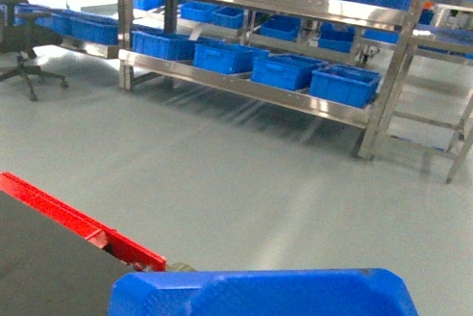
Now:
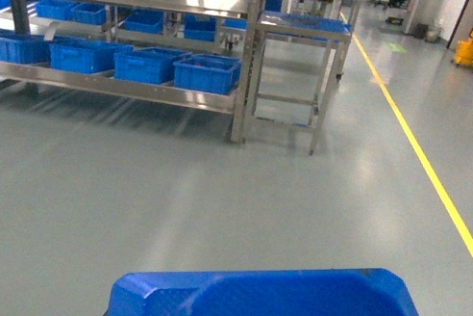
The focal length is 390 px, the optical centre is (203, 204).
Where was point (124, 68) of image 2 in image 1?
[261, 72]
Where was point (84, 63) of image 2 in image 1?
[224, 63]
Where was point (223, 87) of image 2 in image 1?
[361, 100]
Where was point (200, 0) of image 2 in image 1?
[352, 10]
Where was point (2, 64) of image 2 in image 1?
[151, 58]
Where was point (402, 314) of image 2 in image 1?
on the gripper
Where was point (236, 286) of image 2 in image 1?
on the gripper
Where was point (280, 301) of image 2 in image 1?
on the gripper
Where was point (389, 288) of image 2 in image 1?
on the gripper
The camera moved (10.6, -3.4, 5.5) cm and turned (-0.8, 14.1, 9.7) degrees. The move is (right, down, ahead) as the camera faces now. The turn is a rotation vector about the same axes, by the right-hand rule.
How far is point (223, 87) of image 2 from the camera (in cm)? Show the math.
Match in image 1: (361, 100)
Lens distortion: small
Without the rotation = (361, 100) rotated by (0.8, -14.1, -9.7) degrees = (240, 85)
Parallax in x = 240 - 223 = 17 px
Pixels from centre = 240 - 203 = 37 px
Depth = (focal length · move right - pixels from centre · move ahead) / parallax = (390 · 10.6 - 37 · 5.5) / 17 = (4134 - 203.5) / 17 = 3930.5 / 17 = 231.2 cm
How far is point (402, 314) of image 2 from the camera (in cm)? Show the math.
Match in image 1: it moves with the camera, so can't triangulate
Estimated depth ≈ 6.3 cm
